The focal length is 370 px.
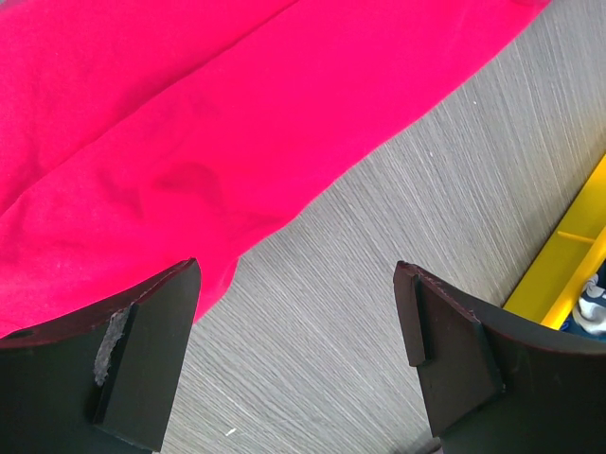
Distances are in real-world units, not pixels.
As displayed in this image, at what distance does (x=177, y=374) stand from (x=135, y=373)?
0.034 metres

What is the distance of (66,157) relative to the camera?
0.196 m

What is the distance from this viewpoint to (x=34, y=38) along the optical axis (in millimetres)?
177

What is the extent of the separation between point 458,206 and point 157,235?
264 millimetres

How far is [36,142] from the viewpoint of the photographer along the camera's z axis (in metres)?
0.189

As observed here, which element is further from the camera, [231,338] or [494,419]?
[231,338]

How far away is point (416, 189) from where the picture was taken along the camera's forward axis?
0.318 metres

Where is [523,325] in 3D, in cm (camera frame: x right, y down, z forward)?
(5.0, 2.3, 8.4)

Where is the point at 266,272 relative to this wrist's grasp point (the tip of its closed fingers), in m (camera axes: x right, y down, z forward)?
(-0.025, 0.016, 0.124)

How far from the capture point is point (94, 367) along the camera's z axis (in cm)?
7.7

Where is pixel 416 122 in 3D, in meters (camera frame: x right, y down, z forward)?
(0.091, -0.085, 0.302)

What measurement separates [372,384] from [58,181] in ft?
0.997

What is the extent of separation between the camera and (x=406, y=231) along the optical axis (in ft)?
1.064

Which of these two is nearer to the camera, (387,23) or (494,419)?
(494,419)

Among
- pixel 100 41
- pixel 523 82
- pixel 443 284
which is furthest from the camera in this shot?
pixel 523 82

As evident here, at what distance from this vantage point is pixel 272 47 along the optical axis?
23.4 cm

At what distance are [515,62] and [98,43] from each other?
33.9 cm

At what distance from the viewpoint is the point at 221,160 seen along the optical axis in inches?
9.19

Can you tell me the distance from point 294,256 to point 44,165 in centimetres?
16.5

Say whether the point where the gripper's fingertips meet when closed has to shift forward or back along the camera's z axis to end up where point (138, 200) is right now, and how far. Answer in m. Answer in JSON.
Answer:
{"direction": "forward", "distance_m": 0.064}

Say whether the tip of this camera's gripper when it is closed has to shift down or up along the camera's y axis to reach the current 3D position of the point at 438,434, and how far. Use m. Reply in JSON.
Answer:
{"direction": "down", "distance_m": 0.043}

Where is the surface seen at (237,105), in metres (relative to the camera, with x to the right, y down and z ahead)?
(-0.042, -0.076, 0.232)

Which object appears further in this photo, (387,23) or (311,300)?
(311,300)

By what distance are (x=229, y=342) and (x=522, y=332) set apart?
228mm

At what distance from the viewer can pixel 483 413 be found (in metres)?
0.081

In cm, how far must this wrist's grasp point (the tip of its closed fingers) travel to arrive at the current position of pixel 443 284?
5.6

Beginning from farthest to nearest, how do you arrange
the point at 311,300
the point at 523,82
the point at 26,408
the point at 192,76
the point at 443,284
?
the point at 523,82, the point at 311,300, the point at 192,76, the point at 443,284, the point at 26,408
